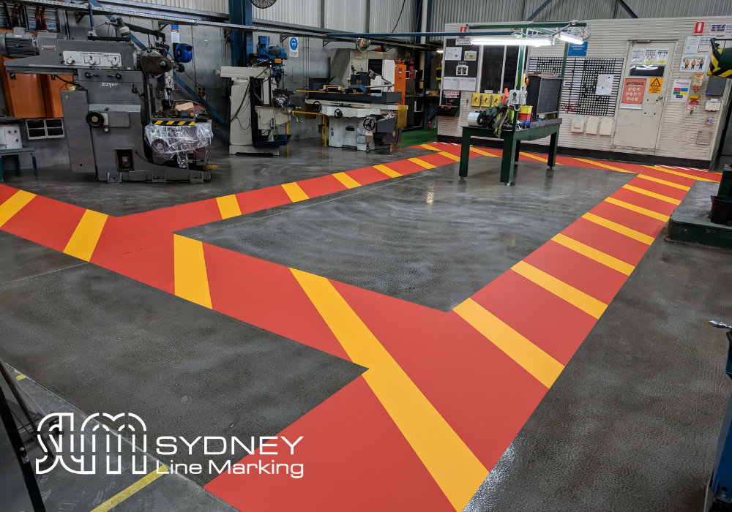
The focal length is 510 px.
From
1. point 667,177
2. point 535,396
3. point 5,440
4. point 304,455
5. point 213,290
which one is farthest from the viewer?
point 667,177

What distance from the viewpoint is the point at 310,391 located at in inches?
98.5

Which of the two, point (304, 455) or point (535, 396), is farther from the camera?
point (535, 396)

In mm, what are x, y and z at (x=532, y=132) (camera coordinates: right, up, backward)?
(2511, 1870, -7621)

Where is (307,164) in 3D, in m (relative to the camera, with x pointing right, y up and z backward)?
(-0.99, 1.54, -8.52)

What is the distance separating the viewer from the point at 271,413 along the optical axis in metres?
2.34

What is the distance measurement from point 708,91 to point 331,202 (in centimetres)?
728

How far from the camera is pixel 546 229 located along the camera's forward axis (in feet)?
17.7

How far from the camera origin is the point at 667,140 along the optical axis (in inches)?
378

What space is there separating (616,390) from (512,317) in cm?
89

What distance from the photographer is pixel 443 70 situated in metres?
11.6

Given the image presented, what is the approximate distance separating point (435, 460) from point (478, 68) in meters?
10.5

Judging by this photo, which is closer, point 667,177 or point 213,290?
point 213,290

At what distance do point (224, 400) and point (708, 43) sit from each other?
33.5 ft

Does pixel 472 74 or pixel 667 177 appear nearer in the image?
pixel 667 177

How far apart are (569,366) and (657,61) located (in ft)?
29.0

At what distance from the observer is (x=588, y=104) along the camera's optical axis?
10.2m

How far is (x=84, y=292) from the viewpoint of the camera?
3.52 meters

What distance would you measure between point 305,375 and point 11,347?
5.50ft

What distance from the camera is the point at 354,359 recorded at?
110 inches

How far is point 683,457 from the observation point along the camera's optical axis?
2.12m

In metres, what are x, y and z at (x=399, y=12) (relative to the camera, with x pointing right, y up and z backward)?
(0.97, 7.11, -14.73)

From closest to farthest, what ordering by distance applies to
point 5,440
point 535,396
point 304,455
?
point 5,440, point 304,455, point 535,396
